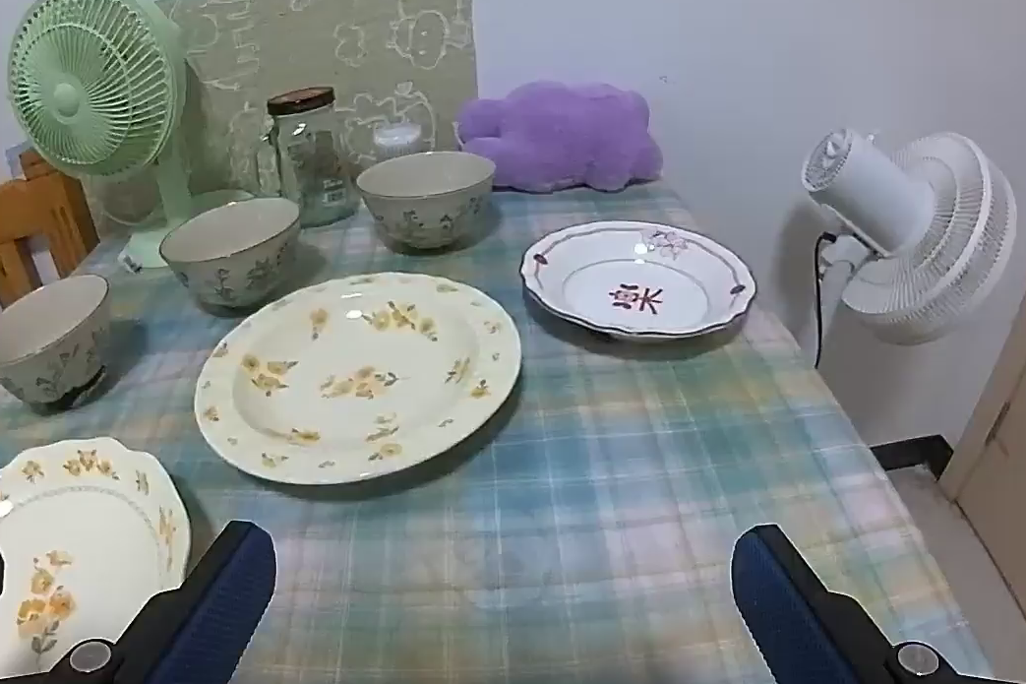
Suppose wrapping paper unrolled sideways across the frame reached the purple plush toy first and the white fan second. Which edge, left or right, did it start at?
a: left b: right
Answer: a
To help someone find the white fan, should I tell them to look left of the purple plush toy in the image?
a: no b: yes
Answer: a
